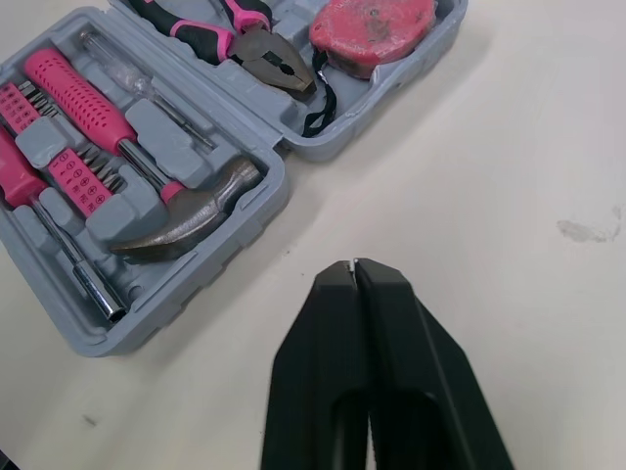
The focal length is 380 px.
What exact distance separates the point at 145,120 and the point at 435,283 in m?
0.167

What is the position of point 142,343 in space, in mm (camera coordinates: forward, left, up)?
(169, 78, -47)

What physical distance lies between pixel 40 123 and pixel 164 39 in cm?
8.4

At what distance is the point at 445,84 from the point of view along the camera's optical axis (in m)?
0.203

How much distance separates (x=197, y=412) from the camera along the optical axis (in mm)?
156

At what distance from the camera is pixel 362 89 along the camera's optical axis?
0.659 ft

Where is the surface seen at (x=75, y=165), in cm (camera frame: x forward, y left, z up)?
(19.5, 12.4, 3.6)

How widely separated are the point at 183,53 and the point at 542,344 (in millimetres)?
231

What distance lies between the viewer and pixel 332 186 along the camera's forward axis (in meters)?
0.188

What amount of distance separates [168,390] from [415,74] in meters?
0.190

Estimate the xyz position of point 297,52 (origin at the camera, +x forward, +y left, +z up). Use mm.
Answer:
(205, 11, 98)

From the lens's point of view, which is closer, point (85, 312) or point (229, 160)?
point (85, 312)

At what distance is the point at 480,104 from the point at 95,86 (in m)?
0.218

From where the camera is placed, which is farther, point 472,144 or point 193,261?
point 472,144

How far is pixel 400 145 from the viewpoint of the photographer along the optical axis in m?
0.193

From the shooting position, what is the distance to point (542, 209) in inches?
6.76

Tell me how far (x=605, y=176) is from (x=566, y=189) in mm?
19

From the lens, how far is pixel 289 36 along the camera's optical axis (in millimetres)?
214

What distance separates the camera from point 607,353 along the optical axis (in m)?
0.146

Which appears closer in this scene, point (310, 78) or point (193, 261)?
point (193, 261)

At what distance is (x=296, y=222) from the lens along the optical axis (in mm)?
183
